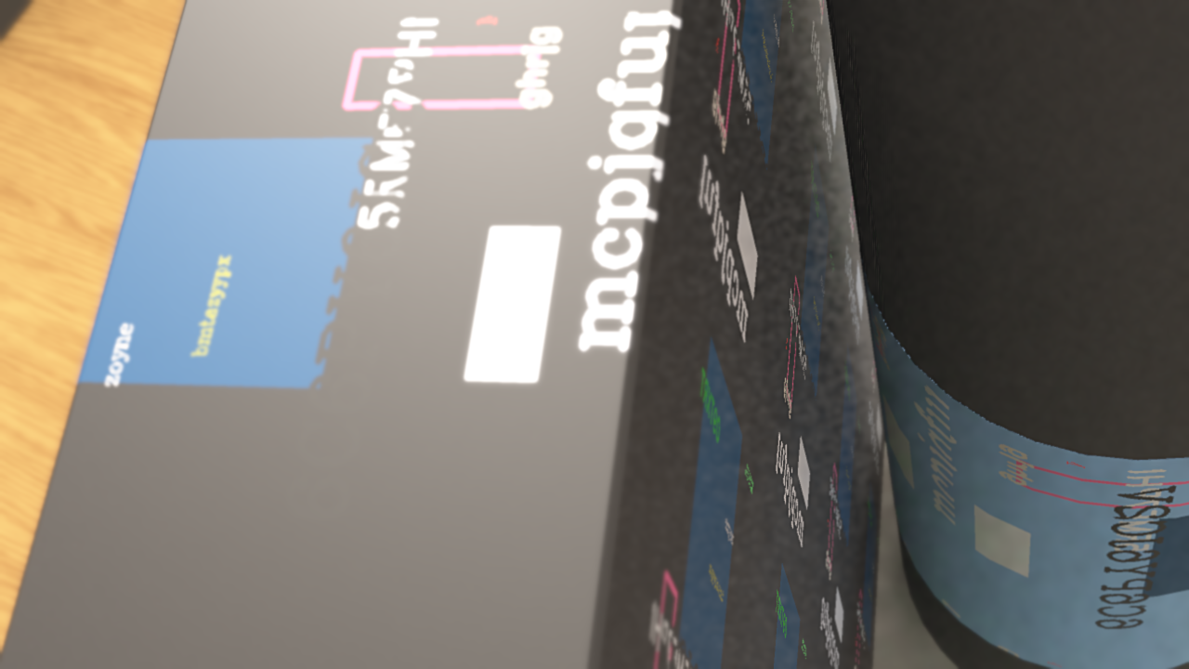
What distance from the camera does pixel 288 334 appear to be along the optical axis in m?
0.152

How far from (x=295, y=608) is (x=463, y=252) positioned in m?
0.034

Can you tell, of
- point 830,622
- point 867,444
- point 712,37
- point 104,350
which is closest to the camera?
point 104,350

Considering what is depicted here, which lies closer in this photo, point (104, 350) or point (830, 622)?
point (104, 350)

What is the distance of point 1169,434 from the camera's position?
0.825 feet

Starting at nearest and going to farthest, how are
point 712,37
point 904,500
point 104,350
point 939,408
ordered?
point 104,350, point 712,37, point 939,408, point 904,500

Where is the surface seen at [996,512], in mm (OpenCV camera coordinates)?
(70, 31, 299)

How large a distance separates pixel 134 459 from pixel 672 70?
0.195 ft

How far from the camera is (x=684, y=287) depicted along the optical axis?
16.4cm

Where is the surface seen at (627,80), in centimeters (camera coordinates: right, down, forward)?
(0.3, -2.3, 15.7)

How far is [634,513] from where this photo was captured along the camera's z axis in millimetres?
145

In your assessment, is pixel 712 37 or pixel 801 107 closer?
pixel 712 37

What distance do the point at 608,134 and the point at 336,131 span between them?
0.026 metres

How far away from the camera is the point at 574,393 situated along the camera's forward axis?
14.4cm

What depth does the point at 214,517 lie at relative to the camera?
14.5 cm

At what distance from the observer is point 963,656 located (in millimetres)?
393

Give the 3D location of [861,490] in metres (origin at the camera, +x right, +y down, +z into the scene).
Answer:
(0.057, 0.033, 0.368)

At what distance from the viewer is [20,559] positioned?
4.385ft

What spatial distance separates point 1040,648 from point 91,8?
140.6 centimetres

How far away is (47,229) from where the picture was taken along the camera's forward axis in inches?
58.33

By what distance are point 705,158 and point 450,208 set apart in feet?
0.105

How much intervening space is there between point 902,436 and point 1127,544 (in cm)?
4.4

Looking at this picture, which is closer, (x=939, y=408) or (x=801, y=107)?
(x=801, y=107)
